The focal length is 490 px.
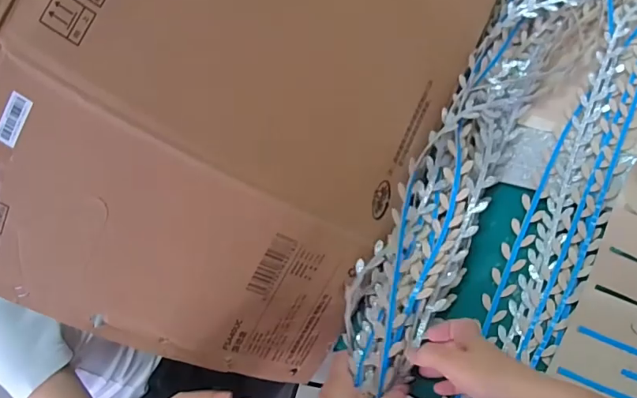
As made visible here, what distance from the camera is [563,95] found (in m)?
0.52

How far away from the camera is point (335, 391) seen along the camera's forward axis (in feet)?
1.47

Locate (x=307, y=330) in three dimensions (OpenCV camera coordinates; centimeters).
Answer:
(-1.6, 14.6, 53.5)

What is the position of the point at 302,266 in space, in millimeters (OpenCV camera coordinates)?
(-17, 69, 501)

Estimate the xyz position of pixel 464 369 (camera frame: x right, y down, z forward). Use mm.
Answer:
(111, 138, 361)

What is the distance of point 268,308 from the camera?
0.50m

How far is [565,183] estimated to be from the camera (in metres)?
0.47

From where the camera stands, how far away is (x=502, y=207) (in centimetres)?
52.2

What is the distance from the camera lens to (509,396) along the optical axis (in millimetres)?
329

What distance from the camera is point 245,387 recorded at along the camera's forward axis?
80.8 cm

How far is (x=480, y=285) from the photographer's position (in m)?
0.50

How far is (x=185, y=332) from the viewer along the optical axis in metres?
0.46
